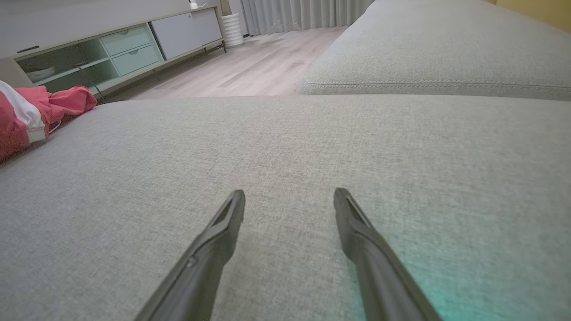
How far into the scene is the spot at pixel [326, 174], counting from the camera?

131 mm

Between the spot at pixel [51, 253] and the spot at pixel [74, 209], which is nearer the lens?

The spot at pixel [51, 253]

Estimate the camera's range to the spot at pixel [213, 199].

130 mm

What depth would a depth sensor at the camera report for the spot at pixel [57, 40]?

1532 mm

whether the spot at pixel [448, 55] is farther from the viewer than the spot at pixel [171, 180]

Yep

What distance is there between the spot at pixel [326, 174] and the spot at pixel [213, 199]?

69 mm

